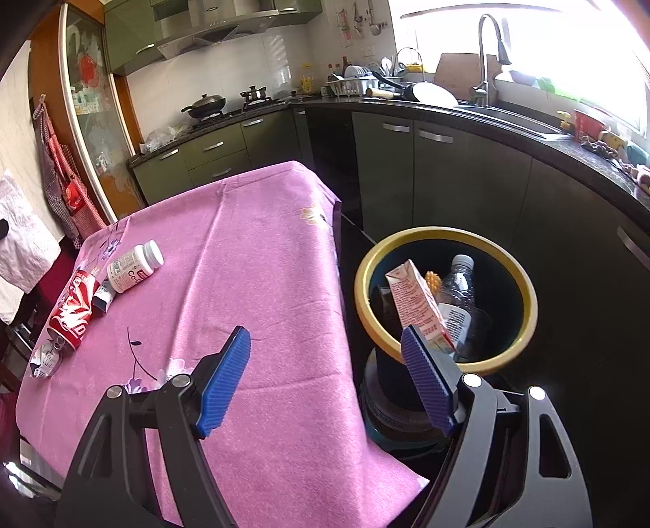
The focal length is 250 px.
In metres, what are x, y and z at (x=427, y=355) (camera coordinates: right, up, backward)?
(0.041, -0.034, -0.088)

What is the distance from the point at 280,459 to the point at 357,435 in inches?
2.09

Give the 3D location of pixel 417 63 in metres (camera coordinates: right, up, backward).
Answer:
(0.549, 1.190, -1.007)

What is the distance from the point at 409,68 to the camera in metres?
1.046

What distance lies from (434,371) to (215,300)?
0.226 m

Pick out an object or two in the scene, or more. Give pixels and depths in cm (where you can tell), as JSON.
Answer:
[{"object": "crushed red can", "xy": [73, 312]}, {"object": "white pill bottle", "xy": [134, 266], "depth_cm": 27.0}, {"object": "carton", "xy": [418, 305], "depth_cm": 25.2}, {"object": "clear bottle", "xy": [459, 284]}, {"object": "crumpled wrapper", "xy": [44, 359]}, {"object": "small tube", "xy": [103, 294]}]

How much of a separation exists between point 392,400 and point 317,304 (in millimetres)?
310

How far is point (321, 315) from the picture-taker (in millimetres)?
209

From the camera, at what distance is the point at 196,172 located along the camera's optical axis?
5.244ft

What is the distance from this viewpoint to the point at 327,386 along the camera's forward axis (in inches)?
6.37

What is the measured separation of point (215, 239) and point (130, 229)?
0.996 feet

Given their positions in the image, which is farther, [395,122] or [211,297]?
[395,122]

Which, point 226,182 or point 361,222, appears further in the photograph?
point 361,222

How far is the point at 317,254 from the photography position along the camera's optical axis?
273 millimetres

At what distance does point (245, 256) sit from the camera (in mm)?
293

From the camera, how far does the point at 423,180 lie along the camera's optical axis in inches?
29.32

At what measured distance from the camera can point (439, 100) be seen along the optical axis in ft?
2.391

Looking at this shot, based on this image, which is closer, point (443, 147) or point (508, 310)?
point (508, 310)
